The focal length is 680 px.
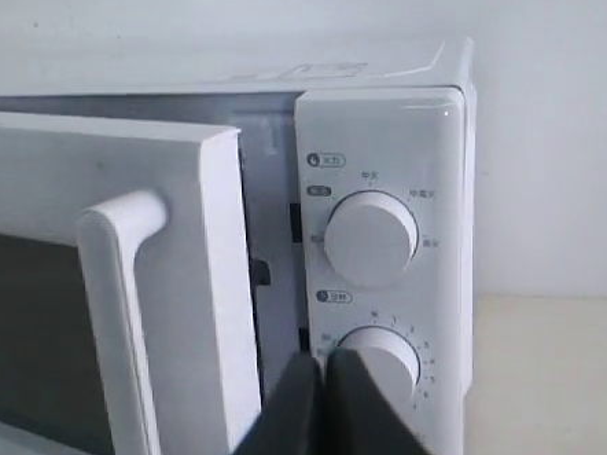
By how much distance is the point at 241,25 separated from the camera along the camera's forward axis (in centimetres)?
63.2

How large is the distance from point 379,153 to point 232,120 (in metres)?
0.087

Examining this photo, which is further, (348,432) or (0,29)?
(0,29)

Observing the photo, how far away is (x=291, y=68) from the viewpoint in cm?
43.4

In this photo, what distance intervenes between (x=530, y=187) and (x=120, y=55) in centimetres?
39.2

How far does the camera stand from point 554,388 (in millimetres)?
515

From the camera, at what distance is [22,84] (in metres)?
0.451

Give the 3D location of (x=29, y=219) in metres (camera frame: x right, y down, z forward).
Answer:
(-0.132, -0.004, 0.333)

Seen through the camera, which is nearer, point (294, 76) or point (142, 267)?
point (142, 267)

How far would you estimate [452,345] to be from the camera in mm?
353

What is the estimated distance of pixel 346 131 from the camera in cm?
32.5

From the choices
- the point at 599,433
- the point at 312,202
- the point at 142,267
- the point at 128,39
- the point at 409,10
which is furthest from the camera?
the point at 128,39

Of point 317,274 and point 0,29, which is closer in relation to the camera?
point 317,274

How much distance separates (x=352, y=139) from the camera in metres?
0.325

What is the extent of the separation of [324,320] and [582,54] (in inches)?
14.08

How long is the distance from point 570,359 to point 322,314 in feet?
0.941

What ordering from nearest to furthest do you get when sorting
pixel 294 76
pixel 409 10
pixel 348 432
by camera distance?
pixel 348 432, pixel 294 76, pixel 409 10

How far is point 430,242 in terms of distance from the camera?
0.332 m

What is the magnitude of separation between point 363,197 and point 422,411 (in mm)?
125

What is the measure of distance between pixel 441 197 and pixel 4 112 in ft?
0.828

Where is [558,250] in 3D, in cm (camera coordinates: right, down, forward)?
(24.0, 2.2, 63.3)

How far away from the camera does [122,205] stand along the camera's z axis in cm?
25.7

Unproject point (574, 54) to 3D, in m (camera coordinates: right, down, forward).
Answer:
(0.228, -0.146, 0.565)
